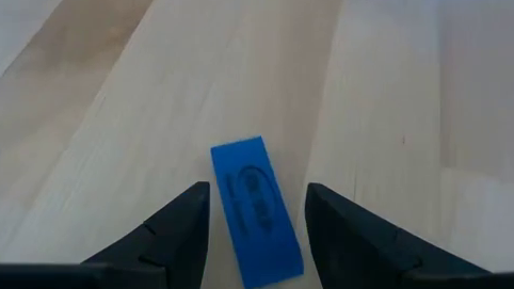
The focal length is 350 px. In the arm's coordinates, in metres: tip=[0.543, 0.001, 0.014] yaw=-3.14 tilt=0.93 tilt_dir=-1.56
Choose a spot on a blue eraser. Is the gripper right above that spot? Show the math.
Blue eraser: at (255, 211)
Spot straight below the gripper: (258, 213)
Gap right in the image ≈ -0.001 m
Gap up in the image ≈ 0.000 m
Image right, in the arm's axes = (cos(yaw), sin(yaw)) = (cos(-3.14), sin(-3.14)) = (-1.000, -0.002)
Image up, in the arm's axes = (-sin(yaw), cos(yaw)) = (0.002, -1.000)
Move = gap right × image right + gap up × image up = -0.001 × (-1.000, -0.002) + 0.000 × (0.002, -1.000) = (0.001, 0.000) m
Target = tip + move = (0.543, 0.001) + (0.001, 0.000) = (0.544, 0.001) m
Length of the move = √(0.001² + 0.000²) = 0.001 m
Lined up (within 0.02 m)? 0.001 < 0.02, so yes
